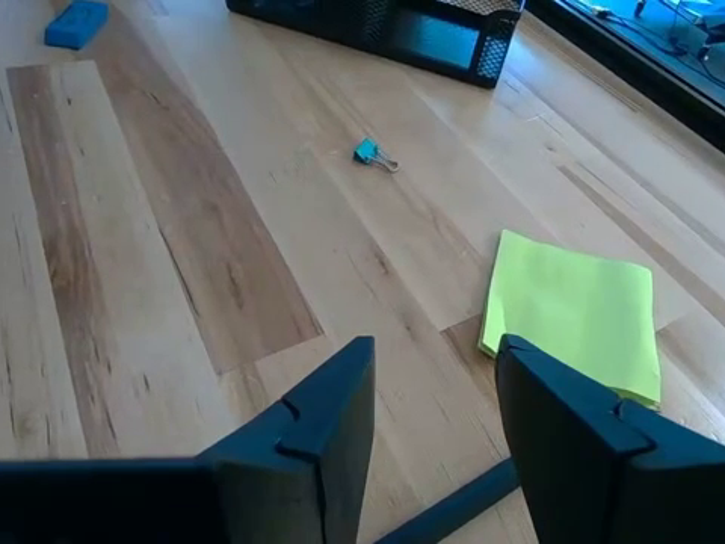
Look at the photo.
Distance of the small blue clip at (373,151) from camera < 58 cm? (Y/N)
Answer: Y
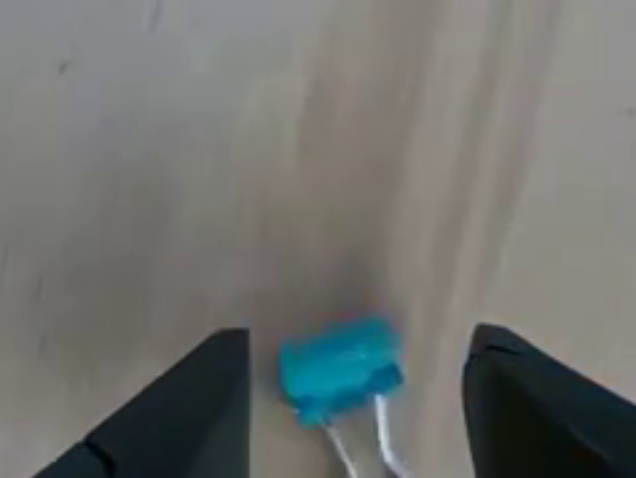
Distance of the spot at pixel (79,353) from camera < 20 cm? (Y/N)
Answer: Y
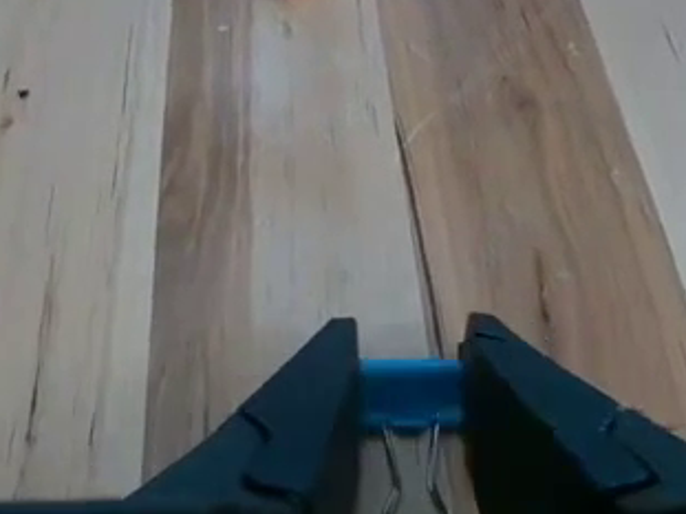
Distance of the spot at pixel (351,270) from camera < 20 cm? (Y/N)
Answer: Y
